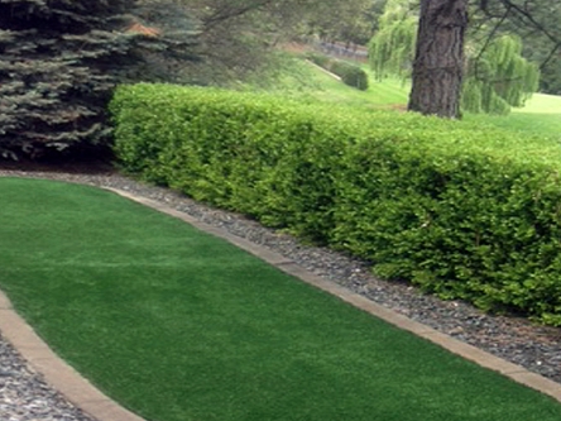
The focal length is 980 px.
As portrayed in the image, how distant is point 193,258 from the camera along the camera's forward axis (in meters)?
7.71

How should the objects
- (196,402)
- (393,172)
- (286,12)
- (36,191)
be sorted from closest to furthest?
(196,402) < (393,172) < (36,191) < (286,12)

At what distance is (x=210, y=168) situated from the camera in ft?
33.4

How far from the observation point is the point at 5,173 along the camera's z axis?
12.1 meters

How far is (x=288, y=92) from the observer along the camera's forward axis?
75.6 feet

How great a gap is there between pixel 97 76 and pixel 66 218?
13.9 ft

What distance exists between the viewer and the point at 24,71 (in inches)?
487

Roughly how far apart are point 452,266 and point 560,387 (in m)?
1.81

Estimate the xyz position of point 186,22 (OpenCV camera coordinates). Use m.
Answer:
(-1.35, -2.70, 14.11)

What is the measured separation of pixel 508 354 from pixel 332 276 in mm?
1971

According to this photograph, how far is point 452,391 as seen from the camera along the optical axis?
505 centimetres

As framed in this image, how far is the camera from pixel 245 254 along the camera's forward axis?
26.2 ft

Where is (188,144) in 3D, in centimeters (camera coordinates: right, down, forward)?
(-99, -71, 1061)

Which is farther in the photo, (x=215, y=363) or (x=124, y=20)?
(x=124, y=20)

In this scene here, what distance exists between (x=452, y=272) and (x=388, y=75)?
13558 millimetres

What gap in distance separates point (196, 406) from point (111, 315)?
158 cm

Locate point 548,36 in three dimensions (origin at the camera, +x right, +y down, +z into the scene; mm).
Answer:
(3325, -2161, 12435)

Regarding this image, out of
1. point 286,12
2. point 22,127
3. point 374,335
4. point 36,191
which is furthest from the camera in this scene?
point 286,12

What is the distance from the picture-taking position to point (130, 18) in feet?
43.1

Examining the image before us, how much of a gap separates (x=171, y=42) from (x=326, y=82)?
1717 centimetres

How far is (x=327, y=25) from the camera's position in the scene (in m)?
22.4

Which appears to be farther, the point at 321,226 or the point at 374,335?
the point at 321,226

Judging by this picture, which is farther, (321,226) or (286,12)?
(286,12)
